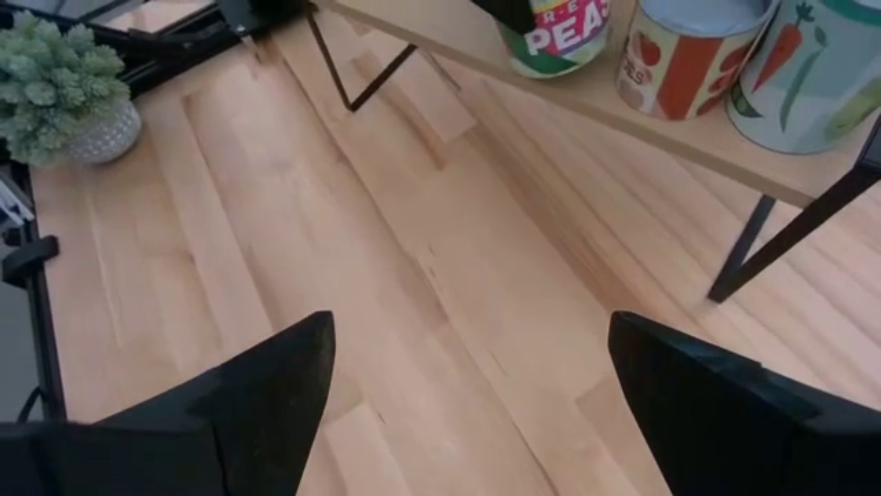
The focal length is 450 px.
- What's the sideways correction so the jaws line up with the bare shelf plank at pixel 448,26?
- left: 0.4 cm
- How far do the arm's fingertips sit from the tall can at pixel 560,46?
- 20.0 cm
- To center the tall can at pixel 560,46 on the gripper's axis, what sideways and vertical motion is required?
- right: 5.8 cm; up: 7.5 cm
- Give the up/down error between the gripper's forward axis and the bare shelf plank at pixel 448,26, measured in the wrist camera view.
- up: 9.3 cm
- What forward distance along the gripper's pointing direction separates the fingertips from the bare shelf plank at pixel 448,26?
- 26.2 cm
